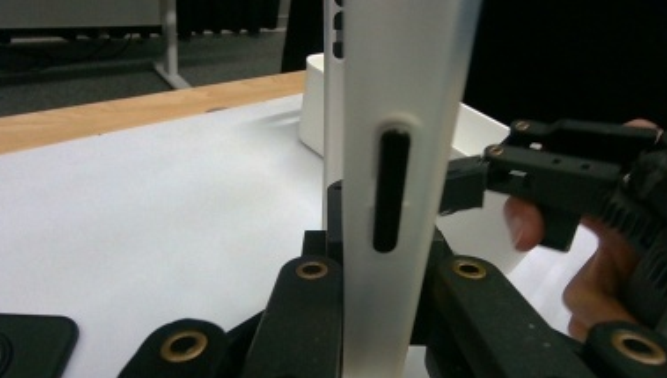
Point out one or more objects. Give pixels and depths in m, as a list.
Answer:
- case [391,162]: 0.055 m

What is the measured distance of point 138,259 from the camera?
0.271 meters

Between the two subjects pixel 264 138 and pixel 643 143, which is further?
pixel 264 138

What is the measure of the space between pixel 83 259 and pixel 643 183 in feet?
1.024

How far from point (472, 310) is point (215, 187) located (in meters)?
0.316

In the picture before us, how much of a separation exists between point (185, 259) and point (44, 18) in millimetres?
1568

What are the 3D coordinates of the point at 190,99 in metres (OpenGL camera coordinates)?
(-0.187, 0.118, -0.503)

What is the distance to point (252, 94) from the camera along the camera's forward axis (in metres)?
0.550

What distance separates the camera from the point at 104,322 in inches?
9.04

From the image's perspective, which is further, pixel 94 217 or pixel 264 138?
pixel 264 138

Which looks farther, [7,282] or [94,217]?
[94,217]

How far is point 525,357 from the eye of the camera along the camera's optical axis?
5.3 centimetres

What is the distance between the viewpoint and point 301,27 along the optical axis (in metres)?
1.439

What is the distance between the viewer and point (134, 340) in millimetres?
226

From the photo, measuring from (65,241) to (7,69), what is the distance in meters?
1.806

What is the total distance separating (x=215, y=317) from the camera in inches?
9.84

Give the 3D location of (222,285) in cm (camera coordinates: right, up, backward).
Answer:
(-7.9, -6.9, -27.0)

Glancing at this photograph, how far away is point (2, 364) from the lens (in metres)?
0.191
